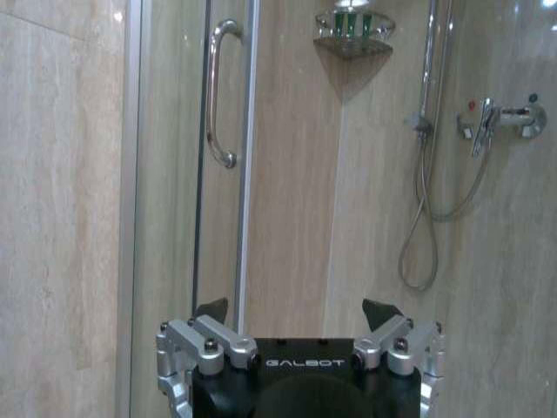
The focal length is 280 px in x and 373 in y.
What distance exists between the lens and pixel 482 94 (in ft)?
2.79

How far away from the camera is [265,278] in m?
1.06

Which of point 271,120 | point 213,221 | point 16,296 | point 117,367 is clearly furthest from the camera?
point 271,120

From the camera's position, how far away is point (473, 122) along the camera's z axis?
0.85 meters

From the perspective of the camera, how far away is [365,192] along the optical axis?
115.0 centimetres

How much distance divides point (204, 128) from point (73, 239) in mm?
453

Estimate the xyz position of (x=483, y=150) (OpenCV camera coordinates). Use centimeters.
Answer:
(59.4, -13.6, 83.0)

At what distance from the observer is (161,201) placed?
0.76m

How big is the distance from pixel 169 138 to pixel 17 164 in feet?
1.01

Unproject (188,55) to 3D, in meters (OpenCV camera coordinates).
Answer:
(-0.257, -0.324, 0.781)

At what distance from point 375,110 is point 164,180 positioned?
0.81 metres

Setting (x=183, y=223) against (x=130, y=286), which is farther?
(x=183, y=223)

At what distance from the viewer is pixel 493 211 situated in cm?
82.6

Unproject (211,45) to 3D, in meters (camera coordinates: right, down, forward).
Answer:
(-0.098, -0.174, 0.396)

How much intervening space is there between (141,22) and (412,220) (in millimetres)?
937

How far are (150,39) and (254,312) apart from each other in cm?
71.8

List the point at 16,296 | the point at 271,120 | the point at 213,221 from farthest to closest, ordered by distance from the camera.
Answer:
1. the point at 271,120
2. the point at 213,221
3. the point at 16,296

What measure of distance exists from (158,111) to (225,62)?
0.24 metres

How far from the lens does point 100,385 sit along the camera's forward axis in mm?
720

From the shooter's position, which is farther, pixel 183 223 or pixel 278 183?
pixel 278 183

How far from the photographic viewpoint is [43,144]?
0.61m

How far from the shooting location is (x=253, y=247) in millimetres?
1001

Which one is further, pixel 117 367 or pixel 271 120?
pixel 271 120
